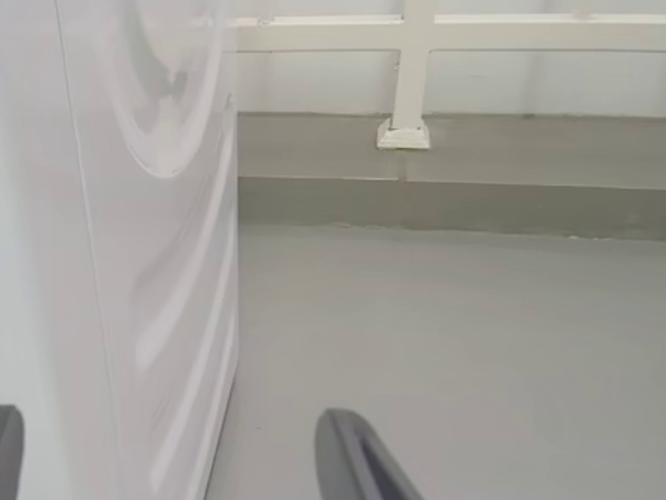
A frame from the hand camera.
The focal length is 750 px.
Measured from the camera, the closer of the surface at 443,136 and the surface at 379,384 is the surface at 379,384.
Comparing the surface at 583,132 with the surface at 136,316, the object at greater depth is the surface at 583,132.
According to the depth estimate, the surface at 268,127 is 114 centimetres from the camera.
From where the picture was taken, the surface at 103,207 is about 29 centimetres away.
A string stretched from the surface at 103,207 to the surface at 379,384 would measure 51 centimetres.
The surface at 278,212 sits 102 centimetres from the camera.
